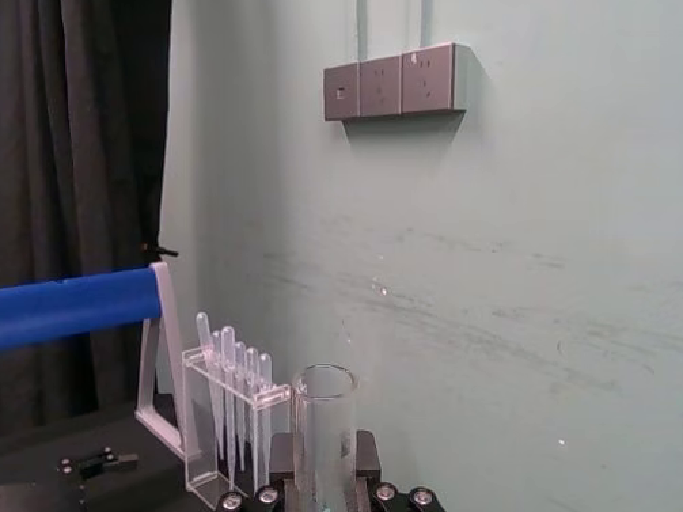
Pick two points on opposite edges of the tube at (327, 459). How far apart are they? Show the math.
True size ≈ 1.7 cm
Endpoints: (293, 461), (354, 459)
Apparent size = √((354 − 293)² + (461 − 459)²) = 61 px
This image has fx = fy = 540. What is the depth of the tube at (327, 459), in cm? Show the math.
Depth = focal length × true size / apparent size = 540 × 1.7 / 61 = 15.0 cm
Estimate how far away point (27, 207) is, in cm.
113.1
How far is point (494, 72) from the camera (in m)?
0.701
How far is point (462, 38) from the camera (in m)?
0.732
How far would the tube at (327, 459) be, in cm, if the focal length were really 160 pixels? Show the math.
Depth = focal length × true size / apparent size = 160 × 1.7 / 61 = 4.5 cm
